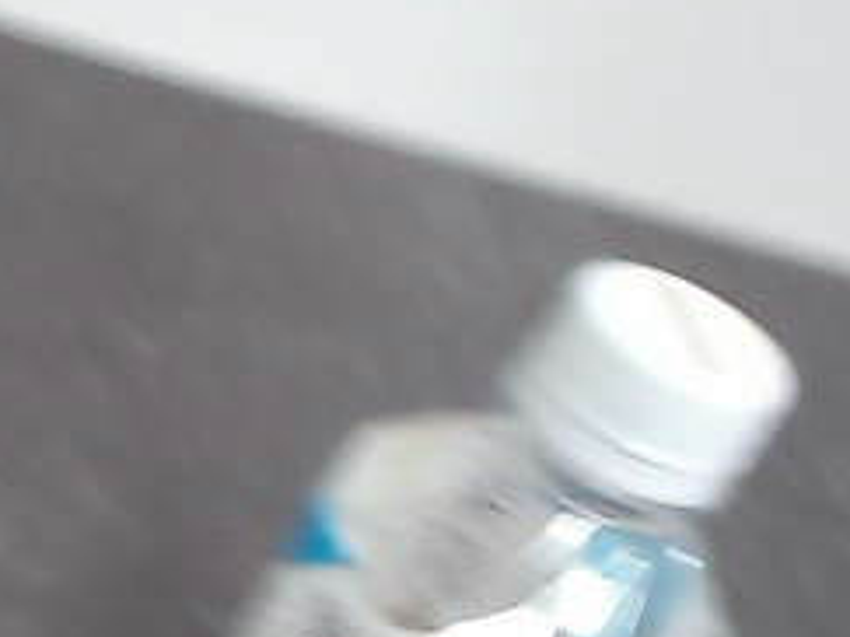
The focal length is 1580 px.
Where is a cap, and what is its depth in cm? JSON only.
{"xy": [645, 383], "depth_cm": 19.4}
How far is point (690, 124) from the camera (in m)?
0.78
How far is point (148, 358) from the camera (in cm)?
54.2
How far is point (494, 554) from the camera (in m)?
0.20
